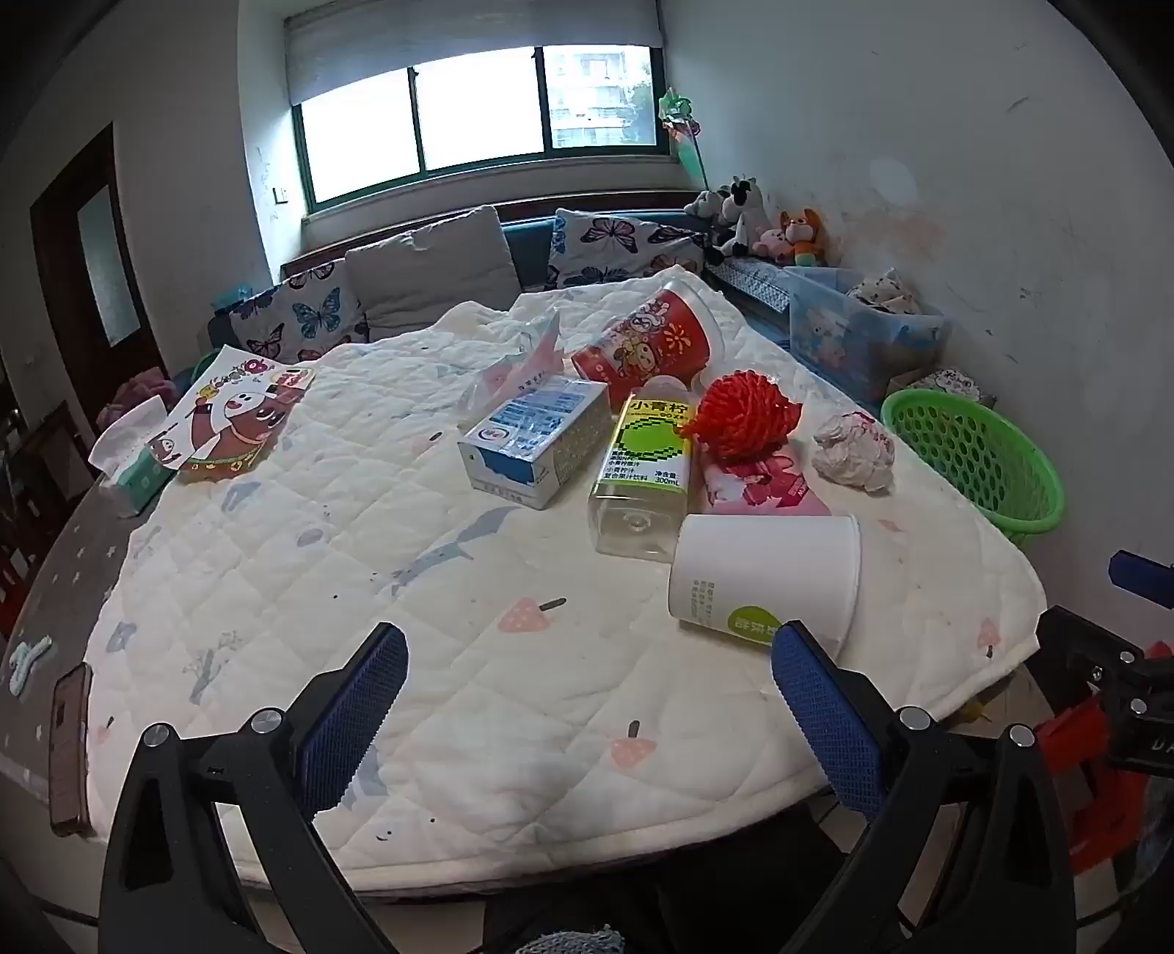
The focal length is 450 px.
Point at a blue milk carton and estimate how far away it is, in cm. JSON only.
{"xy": [536, 441], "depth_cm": 28.8}
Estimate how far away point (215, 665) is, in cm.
20.7
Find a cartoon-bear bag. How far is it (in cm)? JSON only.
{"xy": [228, 419], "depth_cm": 43.1}
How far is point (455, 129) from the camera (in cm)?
172.7
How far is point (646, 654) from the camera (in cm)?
21.2
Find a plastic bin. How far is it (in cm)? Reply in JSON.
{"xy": [859, 331], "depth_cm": 88.6}
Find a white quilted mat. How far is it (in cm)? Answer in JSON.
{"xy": [294, 558], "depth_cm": 28.1}
